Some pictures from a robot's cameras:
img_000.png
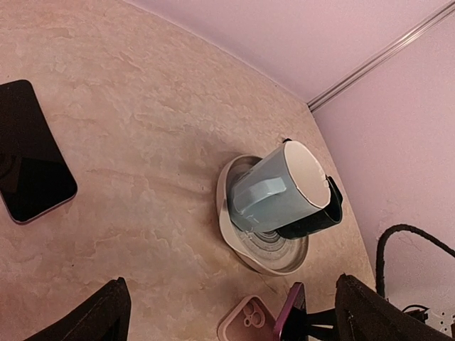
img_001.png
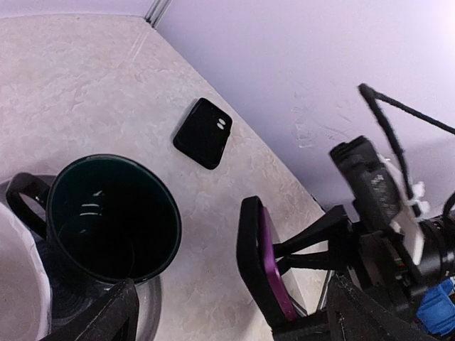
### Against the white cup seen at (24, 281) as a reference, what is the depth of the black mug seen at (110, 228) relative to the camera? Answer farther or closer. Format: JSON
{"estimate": "farther"}

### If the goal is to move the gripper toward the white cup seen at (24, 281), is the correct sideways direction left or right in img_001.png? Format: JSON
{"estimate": "left"}

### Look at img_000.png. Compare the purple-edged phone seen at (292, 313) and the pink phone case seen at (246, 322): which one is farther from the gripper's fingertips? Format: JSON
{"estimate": "pink phone case"}

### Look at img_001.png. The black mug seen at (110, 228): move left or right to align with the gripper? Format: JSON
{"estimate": "right"}

